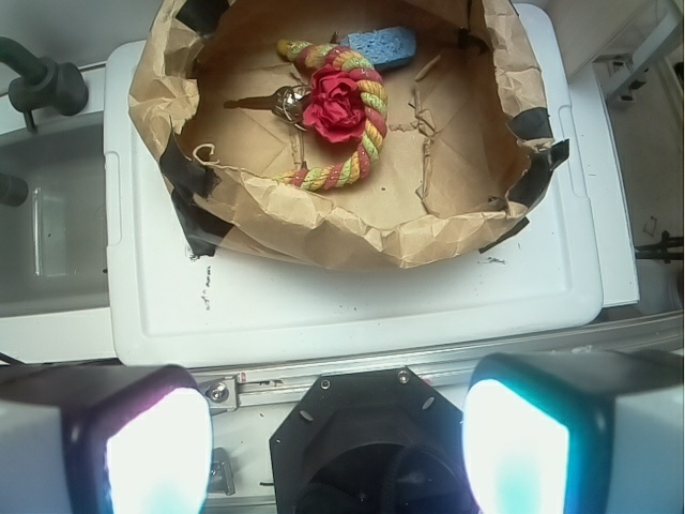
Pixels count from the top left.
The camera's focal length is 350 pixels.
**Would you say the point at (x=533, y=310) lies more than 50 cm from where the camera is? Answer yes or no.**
no

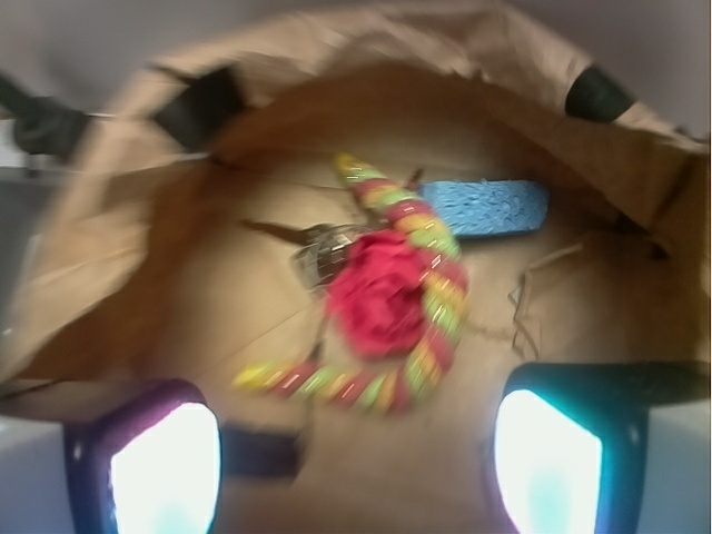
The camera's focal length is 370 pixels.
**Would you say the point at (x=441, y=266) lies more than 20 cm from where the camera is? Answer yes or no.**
no

